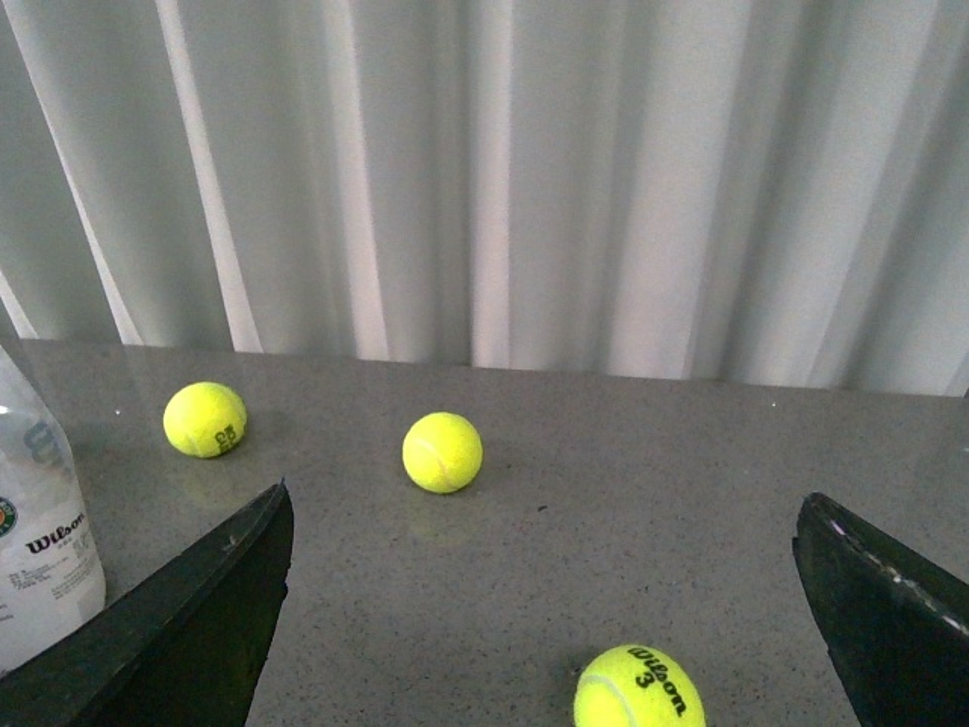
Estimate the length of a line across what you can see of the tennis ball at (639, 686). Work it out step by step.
Physical span ≈ 5.9 cm
Edges: (579, 686), (692, 686)
Span in pixels = 692 − 579 = 113 px
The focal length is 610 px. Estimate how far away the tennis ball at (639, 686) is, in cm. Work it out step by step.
Depth = focal length × physical span ÷ span in pixels = 610 × 5.9 ÷ 113 = 31.8 cm
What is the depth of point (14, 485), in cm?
31.7
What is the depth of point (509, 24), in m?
0.521
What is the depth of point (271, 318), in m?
0.715
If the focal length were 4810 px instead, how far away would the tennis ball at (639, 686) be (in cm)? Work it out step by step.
Depth = focal length × physical span ÷ span in pixels = 4810 × 5.9 ÷ 113 = 251.1 cm
